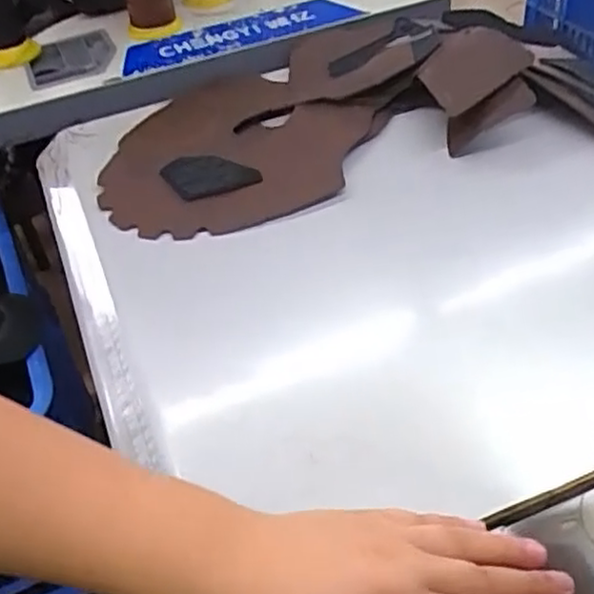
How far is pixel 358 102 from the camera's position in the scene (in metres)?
0.63

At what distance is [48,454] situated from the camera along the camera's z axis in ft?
1.06

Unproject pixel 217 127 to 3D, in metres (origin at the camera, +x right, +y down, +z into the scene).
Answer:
(-0.070, -0.149, 0.620)

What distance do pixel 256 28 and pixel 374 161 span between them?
239 mm

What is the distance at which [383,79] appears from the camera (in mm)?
633

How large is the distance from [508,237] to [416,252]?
74 mm

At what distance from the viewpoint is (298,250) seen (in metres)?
0.55

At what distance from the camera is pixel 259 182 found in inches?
22.03

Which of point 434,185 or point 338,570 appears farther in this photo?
point 434,185

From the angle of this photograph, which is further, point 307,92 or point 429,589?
point 307,92

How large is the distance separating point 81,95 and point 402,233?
1.133 feet

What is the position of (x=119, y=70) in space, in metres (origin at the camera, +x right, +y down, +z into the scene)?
(-0.169, -0.216, 0.672)

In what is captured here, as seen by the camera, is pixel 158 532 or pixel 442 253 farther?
pixel 442 253

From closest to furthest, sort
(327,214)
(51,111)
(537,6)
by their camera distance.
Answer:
1. (327,214)
2. (51,111)
3. (537,6)

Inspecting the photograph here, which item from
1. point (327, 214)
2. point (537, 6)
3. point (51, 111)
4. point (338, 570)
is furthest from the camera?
point (537, 6)

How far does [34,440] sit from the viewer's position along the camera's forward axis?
0.33 meters

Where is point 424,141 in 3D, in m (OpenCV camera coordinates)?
(0.108, -0.131, 0.597)

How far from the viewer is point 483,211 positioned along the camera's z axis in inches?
22.20

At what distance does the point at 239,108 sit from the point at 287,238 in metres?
0.16

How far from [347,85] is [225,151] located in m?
0.13

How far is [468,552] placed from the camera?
32.6 centimetres

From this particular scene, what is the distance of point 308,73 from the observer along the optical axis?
66.4 centimetres

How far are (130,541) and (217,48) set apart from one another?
547 mm
